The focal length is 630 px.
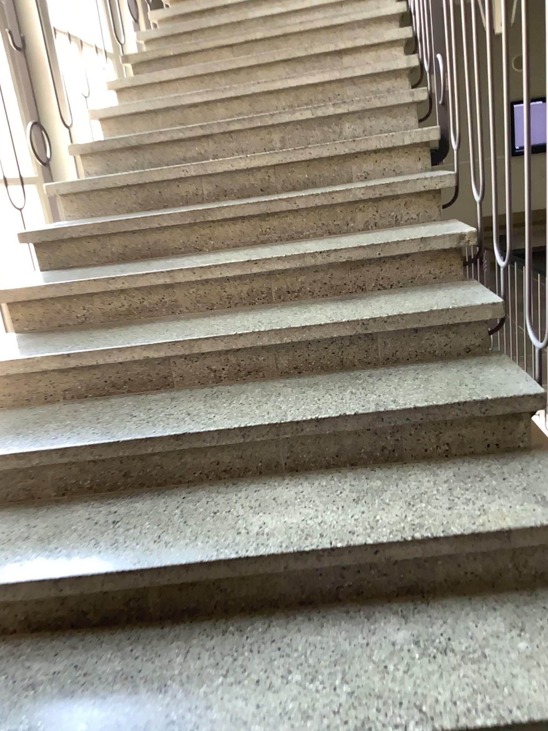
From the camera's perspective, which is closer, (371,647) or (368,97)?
(371,647)

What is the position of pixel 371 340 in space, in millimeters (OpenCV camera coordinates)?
(279, -73, 1796)

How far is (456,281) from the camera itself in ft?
6.52

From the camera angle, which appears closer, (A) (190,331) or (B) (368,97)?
(A) (190,331)

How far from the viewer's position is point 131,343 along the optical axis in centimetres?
188

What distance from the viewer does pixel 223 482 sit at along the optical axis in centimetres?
161

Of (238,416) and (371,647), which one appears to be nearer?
(371,647)

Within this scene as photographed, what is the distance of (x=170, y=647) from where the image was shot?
4.20 feet

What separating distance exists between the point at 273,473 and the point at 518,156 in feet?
3.31

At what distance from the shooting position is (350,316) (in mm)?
1838

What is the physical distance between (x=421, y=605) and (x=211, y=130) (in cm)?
230

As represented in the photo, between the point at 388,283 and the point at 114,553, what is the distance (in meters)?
1.18

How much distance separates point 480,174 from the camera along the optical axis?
6.18 ft

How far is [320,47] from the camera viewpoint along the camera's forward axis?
10.6 feet

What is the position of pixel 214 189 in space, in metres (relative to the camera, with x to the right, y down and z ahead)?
(-0.25, -0.73, 2.57)

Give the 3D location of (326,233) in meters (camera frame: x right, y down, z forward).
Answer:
(0.19, -0.48, 2.26)

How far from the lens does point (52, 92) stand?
3.28m

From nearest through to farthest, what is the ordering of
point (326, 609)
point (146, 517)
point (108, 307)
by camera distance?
point (326, 609) < point (146, 517) < point (108, 307)

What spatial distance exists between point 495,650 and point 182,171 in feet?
7.07

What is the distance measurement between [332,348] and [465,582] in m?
0.73

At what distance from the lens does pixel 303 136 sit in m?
2.70

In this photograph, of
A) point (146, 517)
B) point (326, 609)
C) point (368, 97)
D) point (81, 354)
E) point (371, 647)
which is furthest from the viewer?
point (368, 97)

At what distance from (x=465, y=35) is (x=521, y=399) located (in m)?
1.09
